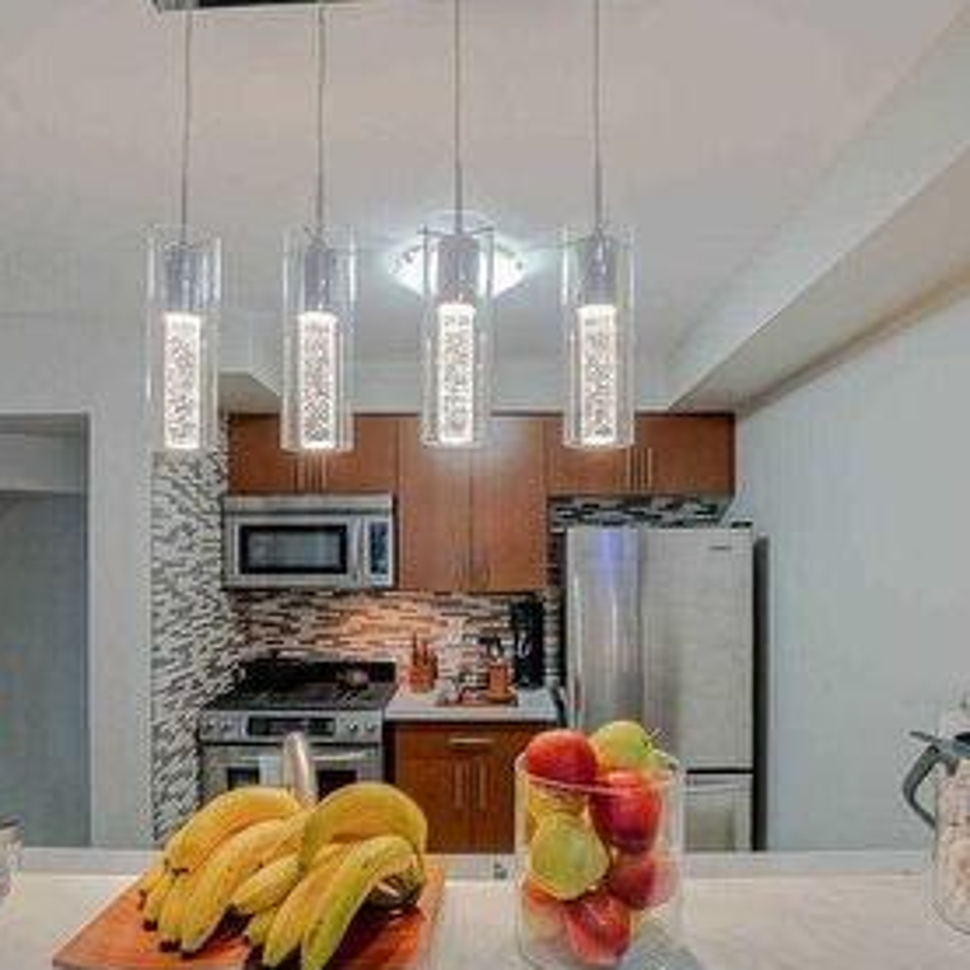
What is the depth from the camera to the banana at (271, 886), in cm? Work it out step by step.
Opposite edges: (237, 915), (298, 857)
True size parallel to the image plane ≈ 8.6 cm
Size in the image = √((298 − 237)² + (915 − 857)²) = 84 px
Focal length ≈ 790 px
Depth = focal length × true size / size in the image = 790 × 8.6 / 84 = 80.9 cm
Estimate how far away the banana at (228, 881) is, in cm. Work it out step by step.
Opposite edges: (278, 819), (181, 951)
True size parallel to the image plane ≈ 17.2 cm
Size in the image = √((278 − 181)² + (951 − 819)²) = 164 px
Depth = focal length × true size / size in the image = 790 × 17.2 / 164 = 82.9 cm
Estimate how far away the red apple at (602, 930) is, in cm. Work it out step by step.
Opposite edges: (600, 892), (600, 969)
True size parallel to the image plane ≈ 7.4 cm
Size in the image = 969 − 892 = 77 px
Depth = focal length × true size / size in the image = 790 × 7.4 / 77 = 75.9 cm
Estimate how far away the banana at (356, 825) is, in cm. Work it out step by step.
Opposite edges: (303, 830), (427, 822)
True size parallel to the image plane ≈ 14.3 cm
Size in the image = √((427 − 303)² + (830 − 822)²) = 124 px
Depth = focal length × true size / size in the image = 790 × 14.3 / 124 = 91.1 cm
